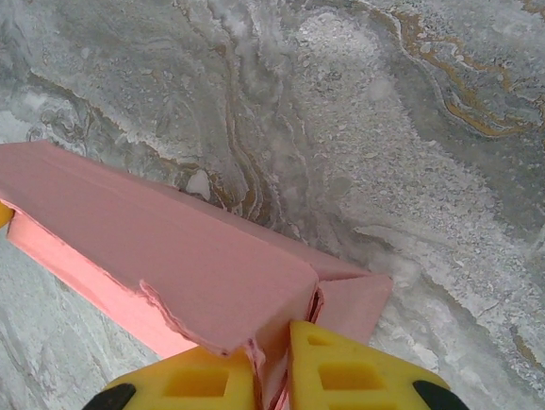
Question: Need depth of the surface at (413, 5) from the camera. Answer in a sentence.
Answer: From the lens, the surface at (413, 5) is about 18.7 centimetres away.

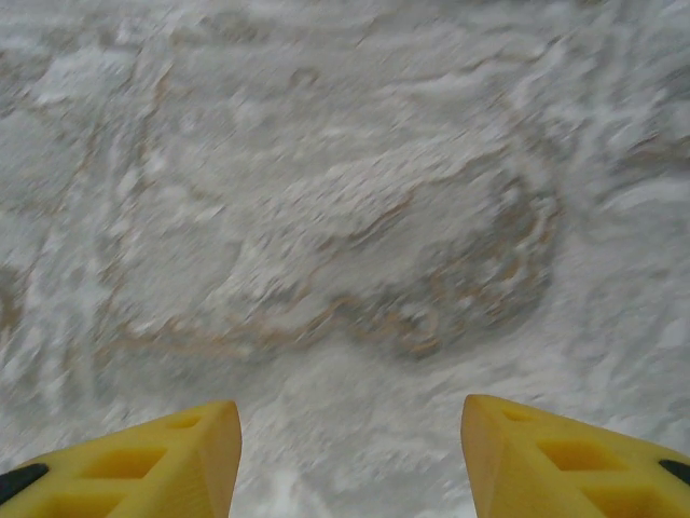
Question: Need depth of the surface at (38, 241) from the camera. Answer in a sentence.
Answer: From the lens, the surface at (38, 241) is about 19.8 centimetres away.

